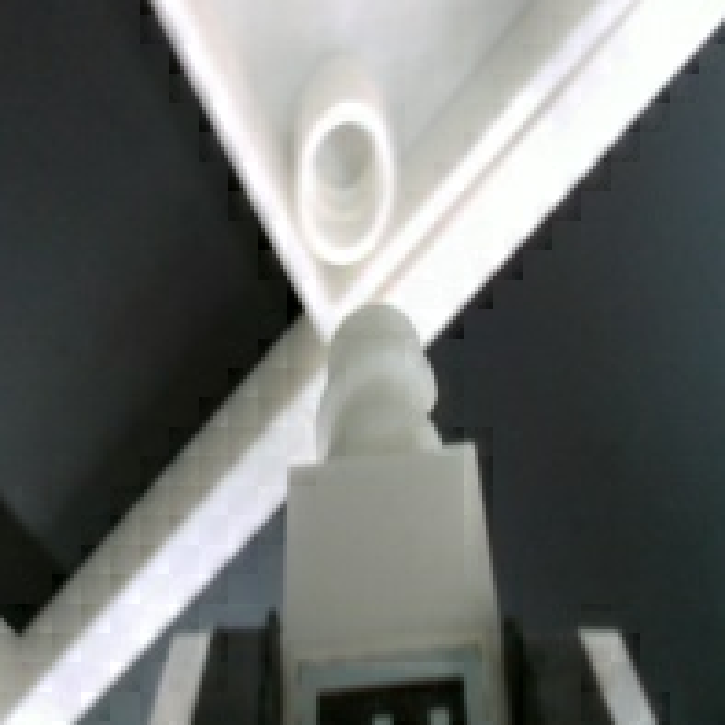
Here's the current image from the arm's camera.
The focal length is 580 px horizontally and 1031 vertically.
**Question:** How far into the scene is the spot at pixel (557, 241), counting from the camera? In centimeters, please. Roughly is fine. Don't use digits.
**Answer:** Twenty-one centimetres.

**Question:** Find the distance between the spot at pixel (561, 550) and the camera. In centimeters, please. Roughly is fine. Don't use digits.
**Answer:** Twenty-five centimetres.

**Question:** Can you tell if the spot at pixel (539, 270) is closer to the camera than the spot at pixel (697, 557)?
**Answer:** Yes.

**Question:** I want to know how far the spot at pixel (690, 388) is from the camera. In centimeters, please. Roughly is fine. Don't use digits.
**Answer:** Twenty-three centimetres.

